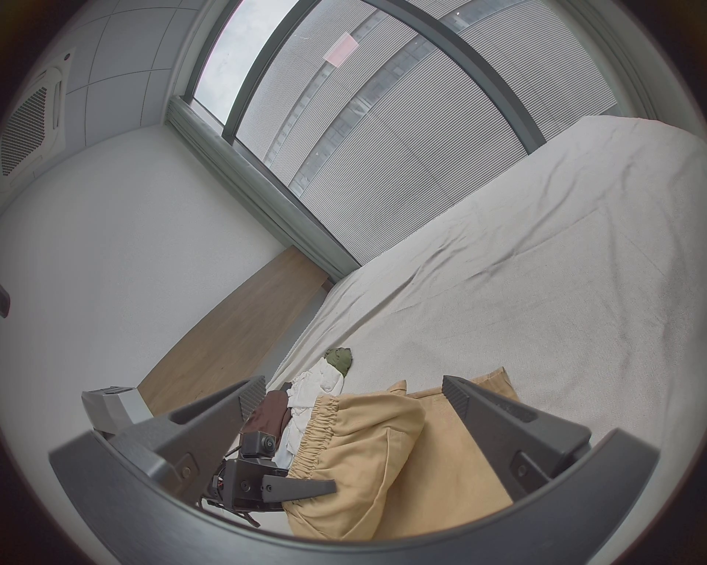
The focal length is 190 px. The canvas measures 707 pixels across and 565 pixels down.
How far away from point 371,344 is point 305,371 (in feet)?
1.050

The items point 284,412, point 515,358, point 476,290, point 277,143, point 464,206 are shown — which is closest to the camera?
point 515,358

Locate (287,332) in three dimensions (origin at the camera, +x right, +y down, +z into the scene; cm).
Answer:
(-40.6, 30.7, 113.8)

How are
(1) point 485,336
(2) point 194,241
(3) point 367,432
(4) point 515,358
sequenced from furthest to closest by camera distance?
(2) point 194,241 > (1) point 485,336 > (4) point 515,358 > (3) point 367,432

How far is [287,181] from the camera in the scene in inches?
51.56

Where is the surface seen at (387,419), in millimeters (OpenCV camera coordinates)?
(34, 133, 161)

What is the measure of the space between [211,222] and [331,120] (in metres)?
1.062

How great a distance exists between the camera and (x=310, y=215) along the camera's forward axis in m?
1.396

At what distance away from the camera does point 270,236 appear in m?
1.445

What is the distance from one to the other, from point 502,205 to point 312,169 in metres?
1.162

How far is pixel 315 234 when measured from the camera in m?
1.319

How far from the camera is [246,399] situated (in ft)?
0.232

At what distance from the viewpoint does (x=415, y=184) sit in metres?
1.015

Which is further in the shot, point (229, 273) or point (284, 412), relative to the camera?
point (229, 273)

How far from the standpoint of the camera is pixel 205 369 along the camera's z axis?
74.5cm

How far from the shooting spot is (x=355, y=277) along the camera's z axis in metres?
1.226

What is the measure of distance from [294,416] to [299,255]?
1.201 m

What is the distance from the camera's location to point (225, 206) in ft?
4.125

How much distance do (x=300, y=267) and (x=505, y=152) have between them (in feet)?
4.924

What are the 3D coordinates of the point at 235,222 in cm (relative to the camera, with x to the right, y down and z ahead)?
(-88.6, -46.0, 127.2)

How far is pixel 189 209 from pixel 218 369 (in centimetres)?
109.8

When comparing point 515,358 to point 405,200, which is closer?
point 515,358

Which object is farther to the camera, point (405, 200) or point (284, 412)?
point (405, 200)
